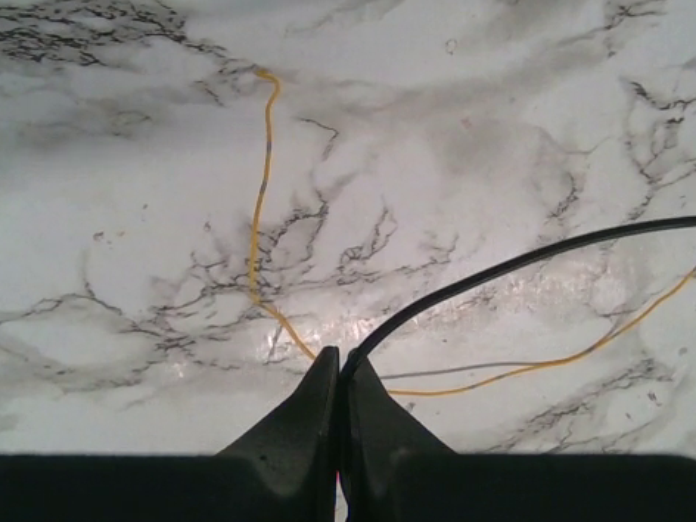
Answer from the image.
The distance between the lens and the spot at 155,416 is 9.5 inches.
Measured point to point, the spot at 516,78 and the spot at 471,409 are 5.7 inches apart.
In terms of distance to the camera, between the spot at 384,437 and the spot at 471,409 the larger belongs to the spot at 471,409.
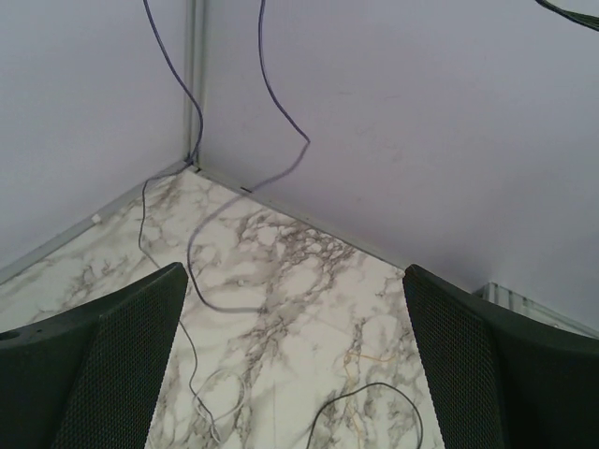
The distance between the lens and the spot at 30,360 is 2.5 inches.
Measured point to point, the spot at 294,191 and the spot at 30,360 are 31.1 inches apart.
In terms of distance to the camera, between the spot at 83,240 and the spot at 294,191 the larger belongs to the spot at 294,191.
